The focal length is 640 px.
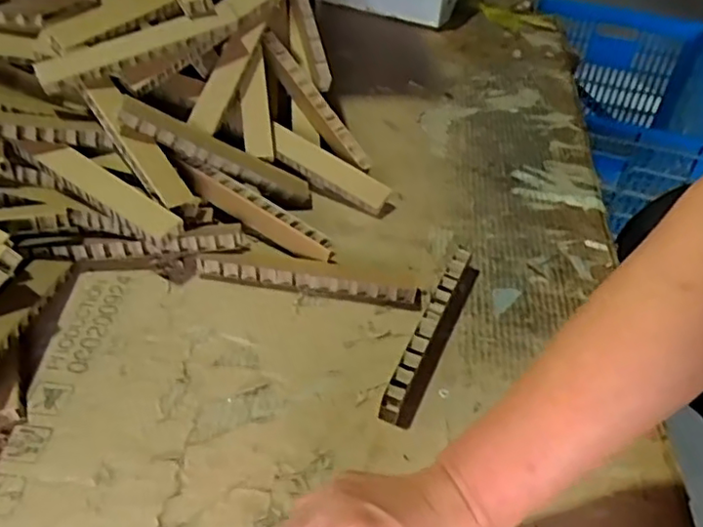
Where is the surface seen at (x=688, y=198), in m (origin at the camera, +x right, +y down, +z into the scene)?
(0.173, -0.033, 0.329)

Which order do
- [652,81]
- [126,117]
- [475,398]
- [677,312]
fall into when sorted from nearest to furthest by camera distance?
[677,312] → [475,398] → [126,117] → [652,81]

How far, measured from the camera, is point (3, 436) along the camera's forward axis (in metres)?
0.464

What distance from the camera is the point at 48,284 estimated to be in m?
0.547

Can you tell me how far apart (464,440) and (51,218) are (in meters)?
0.394

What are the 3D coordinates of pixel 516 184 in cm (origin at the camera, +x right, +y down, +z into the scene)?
(19.2, -9.2, 75.0)

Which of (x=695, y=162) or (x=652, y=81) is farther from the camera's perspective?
(x=652, y=81)

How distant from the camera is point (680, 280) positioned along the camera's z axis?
31.9cm

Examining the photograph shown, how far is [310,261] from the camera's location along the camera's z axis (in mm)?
596

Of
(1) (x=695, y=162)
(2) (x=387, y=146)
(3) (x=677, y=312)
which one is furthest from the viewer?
(1) (x=695, y=162)

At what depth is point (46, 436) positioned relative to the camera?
46.9 cm

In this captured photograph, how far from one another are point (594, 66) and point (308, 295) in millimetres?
1579

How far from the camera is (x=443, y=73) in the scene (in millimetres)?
932

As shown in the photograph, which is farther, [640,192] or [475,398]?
[640,192]

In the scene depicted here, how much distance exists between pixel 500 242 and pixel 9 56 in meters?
0.542

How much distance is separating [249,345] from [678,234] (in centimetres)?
34.1

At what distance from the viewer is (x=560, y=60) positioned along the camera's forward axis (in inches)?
38.96

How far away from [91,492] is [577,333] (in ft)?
1.110

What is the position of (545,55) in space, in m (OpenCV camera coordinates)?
(0.304, -0.327, 1.006)

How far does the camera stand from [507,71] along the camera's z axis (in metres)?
0.944

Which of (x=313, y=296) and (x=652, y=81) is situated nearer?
(x=313, y=296)

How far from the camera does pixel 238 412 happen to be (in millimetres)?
497

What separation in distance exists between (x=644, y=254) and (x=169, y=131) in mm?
437
